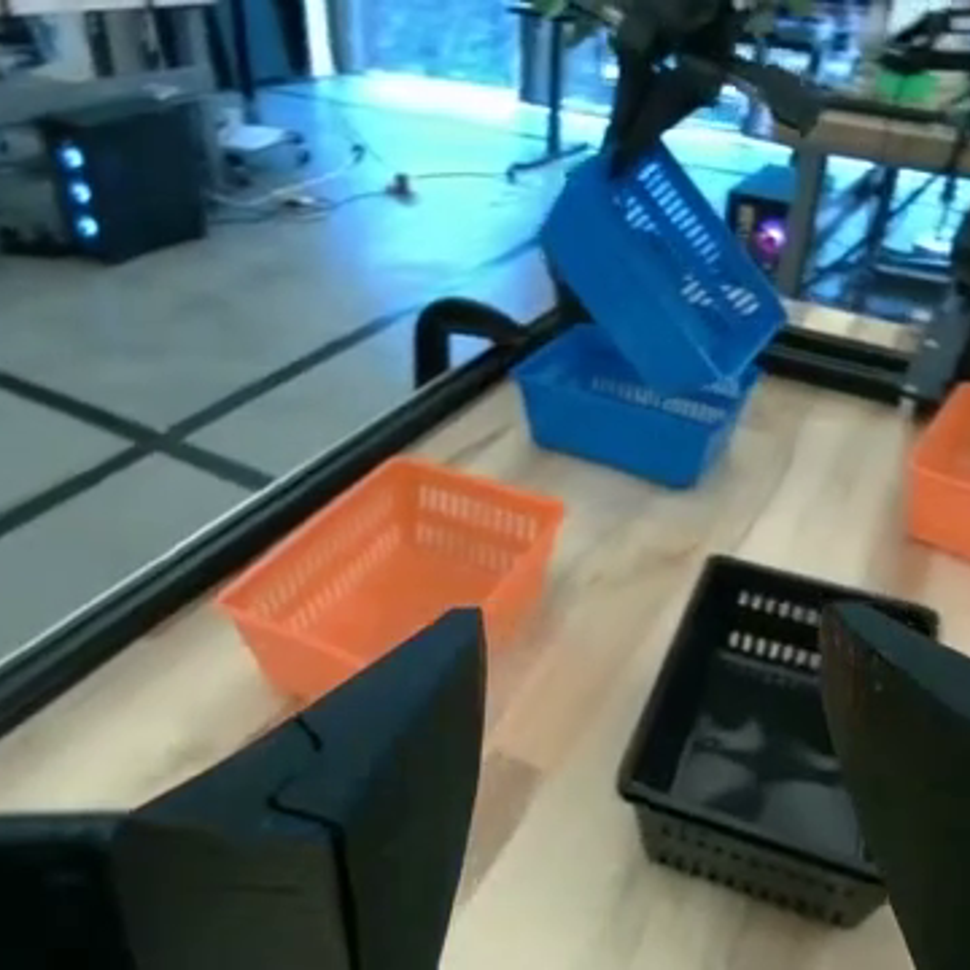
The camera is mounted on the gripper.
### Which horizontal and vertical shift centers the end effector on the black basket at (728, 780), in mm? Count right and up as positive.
[+59, -197]

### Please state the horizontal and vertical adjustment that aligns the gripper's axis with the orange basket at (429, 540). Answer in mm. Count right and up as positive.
[-96, -147]

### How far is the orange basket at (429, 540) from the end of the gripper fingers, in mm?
419

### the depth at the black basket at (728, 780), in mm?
389

